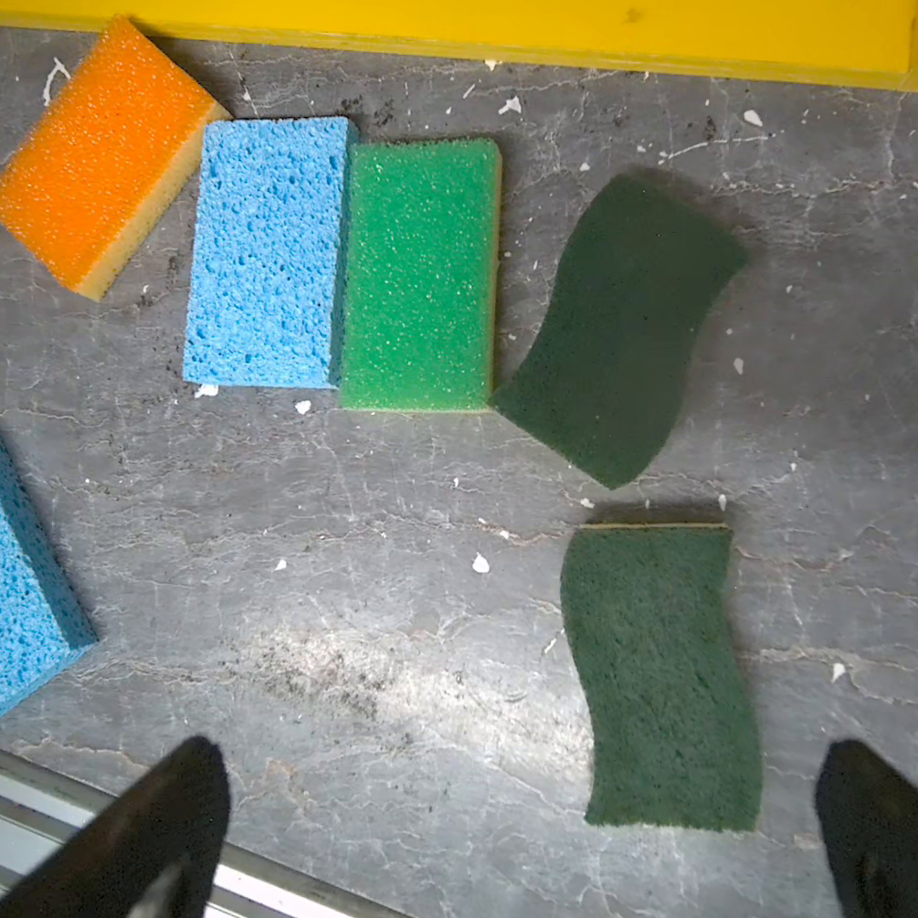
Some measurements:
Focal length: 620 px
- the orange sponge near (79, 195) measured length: 11 cm.
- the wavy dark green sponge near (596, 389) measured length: 11 cm.
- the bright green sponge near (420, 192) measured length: 11 cm.
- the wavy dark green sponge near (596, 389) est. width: 6 cm.
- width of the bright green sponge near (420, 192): 7 cm.
